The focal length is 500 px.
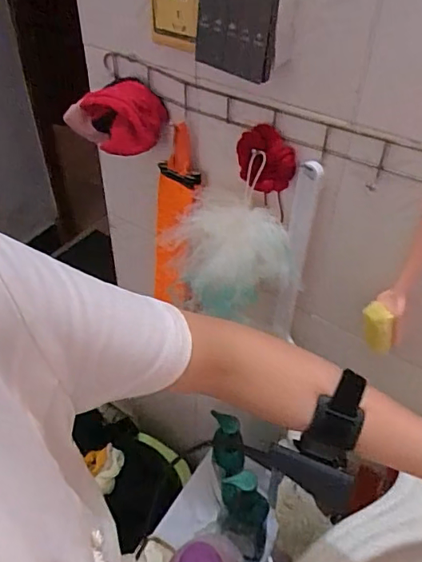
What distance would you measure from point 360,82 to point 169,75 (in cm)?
23.6

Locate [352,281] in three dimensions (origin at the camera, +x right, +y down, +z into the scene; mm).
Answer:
(180, -1, 651)

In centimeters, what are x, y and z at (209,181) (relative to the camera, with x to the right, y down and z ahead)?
(-0.3, -12.7, 63.8)

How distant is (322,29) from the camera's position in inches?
18.64

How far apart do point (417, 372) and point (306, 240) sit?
0.22m

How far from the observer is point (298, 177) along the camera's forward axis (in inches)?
22.59

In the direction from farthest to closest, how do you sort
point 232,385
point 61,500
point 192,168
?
point 192,168
point 232,385
point 61,500

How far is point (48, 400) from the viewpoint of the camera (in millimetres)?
293

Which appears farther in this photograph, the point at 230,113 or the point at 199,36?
the point at 230,113

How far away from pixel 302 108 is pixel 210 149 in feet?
0.45

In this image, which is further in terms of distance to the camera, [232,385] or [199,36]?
[199,36]

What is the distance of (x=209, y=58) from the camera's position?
1.690 ft

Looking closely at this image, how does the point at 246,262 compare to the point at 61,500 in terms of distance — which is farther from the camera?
the point at 246,262

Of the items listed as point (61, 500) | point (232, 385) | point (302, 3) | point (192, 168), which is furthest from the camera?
point (192, 168)

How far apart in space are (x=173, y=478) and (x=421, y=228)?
952 mm

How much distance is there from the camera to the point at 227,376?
40.4cm

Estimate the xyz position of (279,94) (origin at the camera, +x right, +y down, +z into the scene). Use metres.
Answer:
(0.074, -0.202, 0.539)

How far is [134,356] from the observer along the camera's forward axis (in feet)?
1.08

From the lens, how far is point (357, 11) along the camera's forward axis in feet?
1.50

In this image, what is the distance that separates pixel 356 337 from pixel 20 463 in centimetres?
52.7

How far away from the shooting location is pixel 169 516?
1.00 meters

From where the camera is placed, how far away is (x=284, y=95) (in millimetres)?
536

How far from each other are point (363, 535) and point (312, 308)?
0.27 meters
